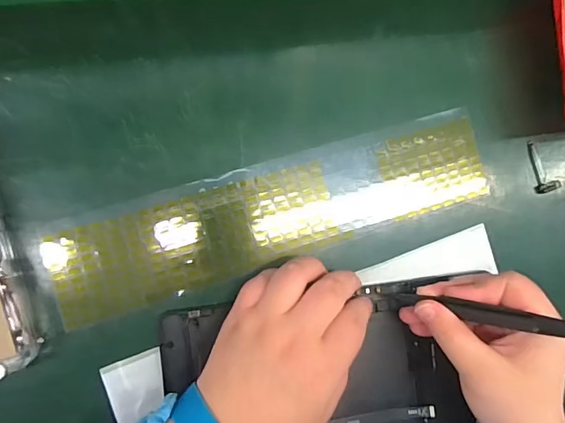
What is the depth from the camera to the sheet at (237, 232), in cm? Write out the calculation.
Edges: (50, 283), (477, 142)
Actual span across the line of sight ≈ 31.0 cm
Span in the image = √((477 − 50)² + (283 − 142)²) = 450 px
Focal length ≈ 440 px
Depth = focal length × actual span ÷ span in the image = 440 × 31.0 ÷ 450 = 30.3 cm
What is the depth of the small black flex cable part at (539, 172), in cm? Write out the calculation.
Edges: (526, 142), (559, 188)
Actual span across the line of sight ≈ 4.4 cm
Span in the image = √((559 − 526)² + (188 − 142)²) = 57 px
Depth = focal length × actual span ÷ span in the image = 440 × 4.4 ÷ 57 = 34.0 cm
